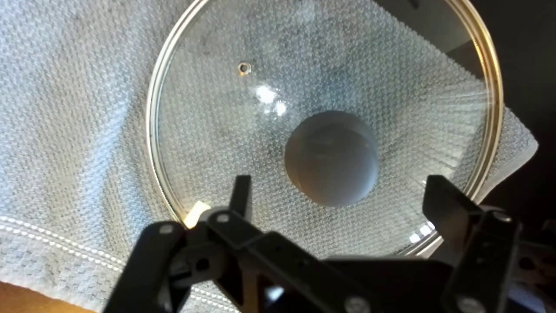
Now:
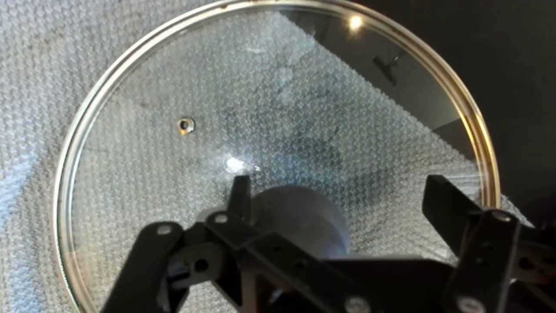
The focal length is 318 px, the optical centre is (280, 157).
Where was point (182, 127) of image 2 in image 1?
[242, 70]
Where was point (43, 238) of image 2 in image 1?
[141, 164]
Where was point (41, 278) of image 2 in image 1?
[144, 193]
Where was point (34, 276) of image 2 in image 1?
[139, 192]
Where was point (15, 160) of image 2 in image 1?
[115, 106]
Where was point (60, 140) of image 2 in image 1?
[145, 87]
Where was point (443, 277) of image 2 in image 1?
on the gripper
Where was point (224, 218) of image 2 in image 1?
on the gripper
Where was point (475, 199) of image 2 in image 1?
[482, 112]
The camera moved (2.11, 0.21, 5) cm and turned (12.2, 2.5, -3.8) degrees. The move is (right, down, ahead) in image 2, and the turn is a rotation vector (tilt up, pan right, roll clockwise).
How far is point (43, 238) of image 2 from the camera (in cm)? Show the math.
Same point in image 1: (141, 164)
Lens distortion: small
Corrected for the turn = (141, 164) rotated by (-12.2, -2.5, 3.8) degrees = (118, 224)
Disparity in x = 118 - 43 = 75 px
Pixels from centre = 118 - 280 = -162 px
Depth = (focal length * move right - pixels from centre * move ahead) / disparity = (318 * 2.11 - (-162) * 5) / 75 = (670.98 - (-810)) / 75 = 1480.98 / 75 = 19.7 cm
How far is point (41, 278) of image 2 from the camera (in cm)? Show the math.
Same point in image 1: (144, 193)
Lens distortion: small
Corrected for the turn = (144, 193) rotated by (-12.2, -2.5, 3.8) degrees = (116, 255)
Disparity in x = 116 - 41 = 75 px
Pixels from centre = 116 - 280 = -164 px
Depth = (focal length * move right - pixels from centre * move ahead) / disparity = (318 * 2.11 - (-164) * 5) / 75 = (670.98 - (-820)) / 75 = 1490.98 / 75 = 19.9 cm
